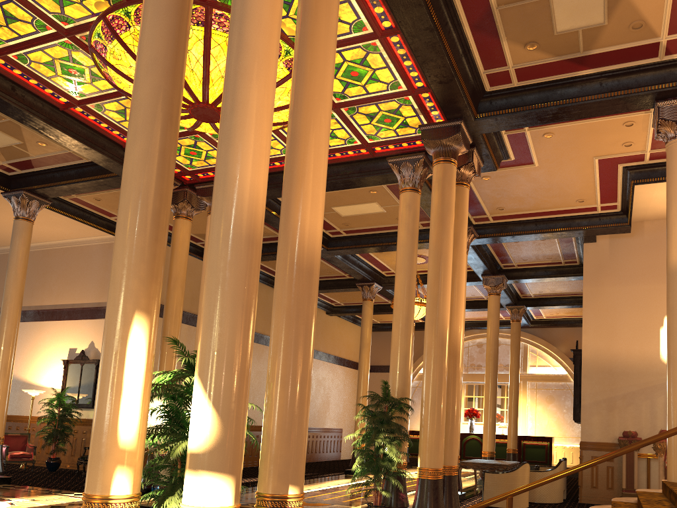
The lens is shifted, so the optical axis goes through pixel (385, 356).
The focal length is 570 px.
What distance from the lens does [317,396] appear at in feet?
74.4

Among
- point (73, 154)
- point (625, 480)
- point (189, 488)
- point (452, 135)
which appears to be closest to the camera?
point (189, 488)

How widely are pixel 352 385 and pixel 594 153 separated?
57.0 feet

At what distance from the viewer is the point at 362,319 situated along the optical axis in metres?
17.9

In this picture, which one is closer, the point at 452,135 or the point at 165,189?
the point at 165,189

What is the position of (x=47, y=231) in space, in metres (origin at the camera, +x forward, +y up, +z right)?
(15.64, 3.39, -9.19)

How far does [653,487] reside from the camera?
1216cm

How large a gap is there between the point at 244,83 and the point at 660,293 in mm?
11265

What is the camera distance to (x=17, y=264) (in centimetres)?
1168

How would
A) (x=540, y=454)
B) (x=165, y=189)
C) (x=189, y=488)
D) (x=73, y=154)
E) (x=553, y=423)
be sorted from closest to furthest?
(x=189, y=488)
(x=165, y=189)
(x=73, y=154)
(x=540, y=454)
(x=553, y=423)

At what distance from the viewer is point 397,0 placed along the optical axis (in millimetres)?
6037

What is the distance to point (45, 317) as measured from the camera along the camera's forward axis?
1624 centimetres

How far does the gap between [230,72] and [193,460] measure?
8.41 feet

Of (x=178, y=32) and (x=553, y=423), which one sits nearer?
(x=178, y=32)

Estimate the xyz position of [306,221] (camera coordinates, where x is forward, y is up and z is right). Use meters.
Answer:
(4.51, 1.06, -0.62)

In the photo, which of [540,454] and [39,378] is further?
[540,454]

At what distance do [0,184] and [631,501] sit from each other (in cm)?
1301

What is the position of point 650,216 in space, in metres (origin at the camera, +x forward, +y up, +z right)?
(12.67, 3.08, 5.83)

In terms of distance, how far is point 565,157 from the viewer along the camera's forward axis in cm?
993

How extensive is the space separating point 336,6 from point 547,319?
2017 centimetres

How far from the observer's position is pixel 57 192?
38.4 ft

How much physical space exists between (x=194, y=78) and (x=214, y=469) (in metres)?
5.76

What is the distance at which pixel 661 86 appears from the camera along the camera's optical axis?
7.39m
